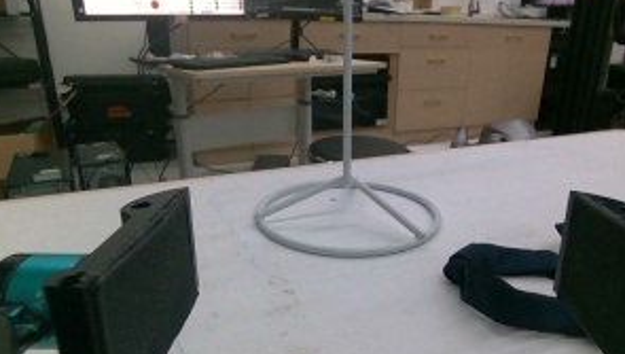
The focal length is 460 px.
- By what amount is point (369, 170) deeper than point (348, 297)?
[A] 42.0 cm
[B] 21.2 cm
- B
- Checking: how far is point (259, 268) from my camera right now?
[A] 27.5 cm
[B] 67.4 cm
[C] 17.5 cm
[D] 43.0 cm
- A
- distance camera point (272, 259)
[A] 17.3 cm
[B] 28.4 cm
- B
